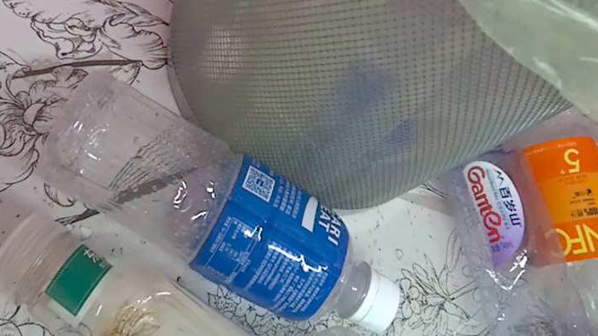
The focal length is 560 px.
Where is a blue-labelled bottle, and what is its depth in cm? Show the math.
Position in the image: (126, 157)
Endpoints: (53, 112), (394, 318)
Span in pixels = sqrt((394 - 53)^2 + (318 - 112)^2) = 398 px
Actual span ≈ 22.9 cm
Depth = focal length * actual span / span in pixels = 560 * 22.9 / 398 = 32.2 cm
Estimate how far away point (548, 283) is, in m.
0.375
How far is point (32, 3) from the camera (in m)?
0.380
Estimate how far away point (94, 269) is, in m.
0.271
